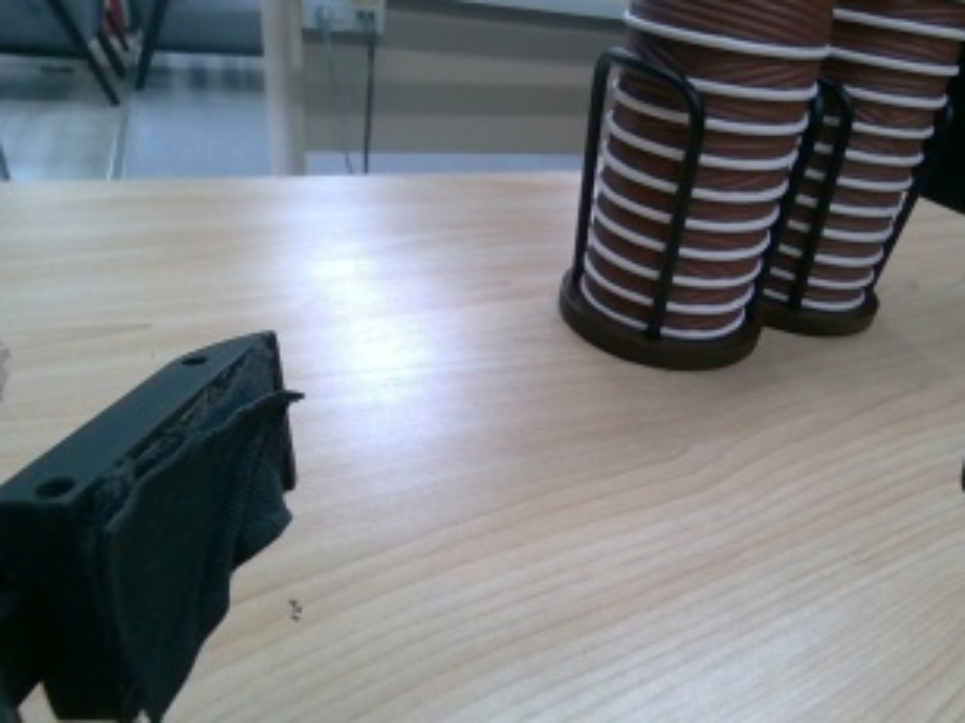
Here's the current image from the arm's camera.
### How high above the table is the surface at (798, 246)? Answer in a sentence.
It's 1.8 inches up.

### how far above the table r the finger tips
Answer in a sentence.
The tips are 4.3 inches up.

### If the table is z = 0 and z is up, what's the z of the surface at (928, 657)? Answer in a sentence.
Its height is 0.0 inches.

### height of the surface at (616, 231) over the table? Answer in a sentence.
It's 2.2 inches up.

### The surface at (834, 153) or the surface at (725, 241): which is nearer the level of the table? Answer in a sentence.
It's the surface at (725, 241).

